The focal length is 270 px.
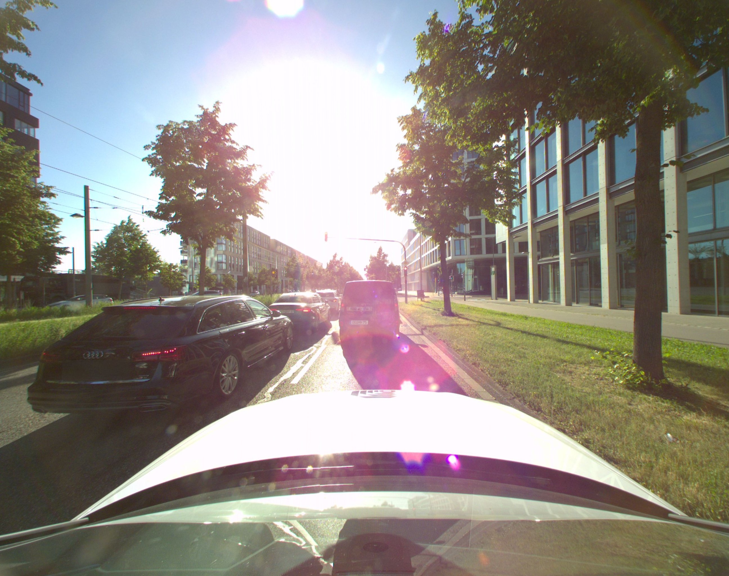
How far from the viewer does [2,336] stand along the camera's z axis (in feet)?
20.9

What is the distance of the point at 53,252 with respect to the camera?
24.1 metres

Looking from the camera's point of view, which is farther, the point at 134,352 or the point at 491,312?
the point at 491,312

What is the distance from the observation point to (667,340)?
24.3 ft

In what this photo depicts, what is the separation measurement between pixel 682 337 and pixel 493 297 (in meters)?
26.3

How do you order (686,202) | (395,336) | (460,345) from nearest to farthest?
1. (460,345)
2. (395,336)
3. (686,202)

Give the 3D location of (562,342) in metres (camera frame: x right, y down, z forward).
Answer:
(4.82, 1.39, 6.83)

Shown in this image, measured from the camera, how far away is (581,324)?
10.5 meters

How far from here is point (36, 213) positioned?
49.9 feet

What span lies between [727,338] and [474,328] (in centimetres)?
650

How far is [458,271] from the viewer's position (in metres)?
53.2

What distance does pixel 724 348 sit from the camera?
6.42 metres

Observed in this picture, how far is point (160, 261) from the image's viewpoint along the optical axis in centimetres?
2399

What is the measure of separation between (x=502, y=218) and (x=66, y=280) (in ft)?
142

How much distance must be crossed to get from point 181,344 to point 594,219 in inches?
1126

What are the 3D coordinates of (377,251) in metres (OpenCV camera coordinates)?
(1.98, -8.61, 69.00)

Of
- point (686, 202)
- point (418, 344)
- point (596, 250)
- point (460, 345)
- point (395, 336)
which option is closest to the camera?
point (460, 345)

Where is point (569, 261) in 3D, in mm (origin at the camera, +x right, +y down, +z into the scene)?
(14920, -1805, 20338)

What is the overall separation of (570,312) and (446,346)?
13.2 m

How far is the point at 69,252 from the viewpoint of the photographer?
25.9 meters

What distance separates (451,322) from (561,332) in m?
3.48

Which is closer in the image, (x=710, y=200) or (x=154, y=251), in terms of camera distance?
(x=710, y=200)

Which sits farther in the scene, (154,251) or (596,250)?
(154,251)
